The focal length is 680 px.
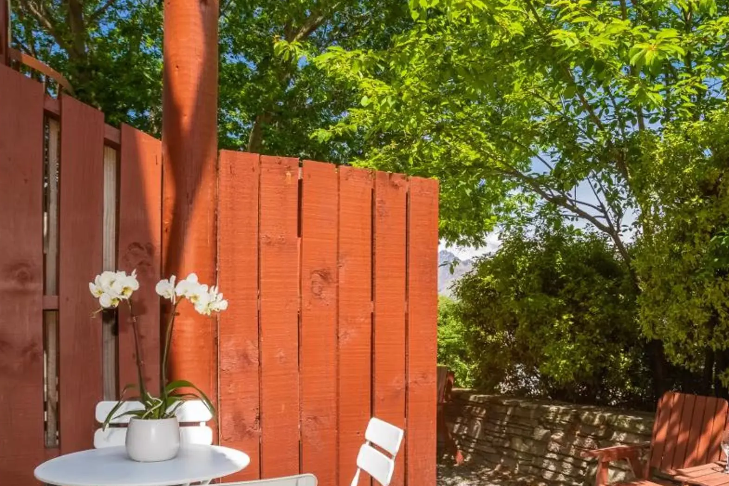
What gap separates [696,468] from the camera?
3678 mm

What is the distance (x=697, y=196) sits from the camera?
4470mm

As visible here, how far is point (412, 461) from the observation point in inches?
150

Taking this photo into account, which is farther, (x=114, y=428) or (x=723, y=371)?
(x=723, y=371)

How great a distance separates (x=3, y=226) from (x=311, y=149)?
897 cm

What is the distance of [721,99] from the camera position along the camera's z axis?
5.04 metres

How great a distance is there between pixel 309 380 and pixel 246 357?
14.2 inches

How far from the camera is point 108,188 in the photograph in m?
3.53

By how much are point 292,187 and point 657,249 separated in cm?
270

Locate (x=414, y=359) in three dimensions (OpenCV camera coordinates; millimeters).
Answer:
(300, 680, 3910)

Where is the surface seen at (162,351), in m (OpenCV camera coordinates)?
(-0.98, 0.55, 3.50)

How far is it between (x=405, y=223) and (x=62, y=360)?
1.84 meters

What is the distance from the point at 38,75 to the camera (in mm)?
11535

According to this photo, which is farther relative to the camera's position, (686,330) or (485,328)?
(485,328)

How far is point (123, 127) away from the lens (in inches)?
141

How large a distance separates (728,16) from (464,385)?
4569 mm

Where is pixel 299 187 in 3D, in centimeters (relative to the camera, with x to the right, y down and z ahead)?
(-32, -27, 369)

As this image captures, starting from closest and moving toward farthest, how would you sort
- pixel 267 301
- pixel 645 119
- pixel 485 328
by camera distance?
pixel 267 301
pixel 645 119
pixel 485 328

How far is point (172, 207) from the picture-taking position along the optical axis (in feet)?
11.5

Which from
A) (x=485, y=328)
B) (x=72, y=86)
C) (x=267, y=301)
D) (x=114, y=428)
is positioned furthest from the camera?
(x=72, y=86)

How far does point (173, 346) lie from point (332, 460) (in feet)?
3.29

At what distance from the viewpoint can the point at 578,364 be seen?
19.2ft

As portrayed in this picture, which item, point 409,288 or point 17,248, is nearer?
point 17,248
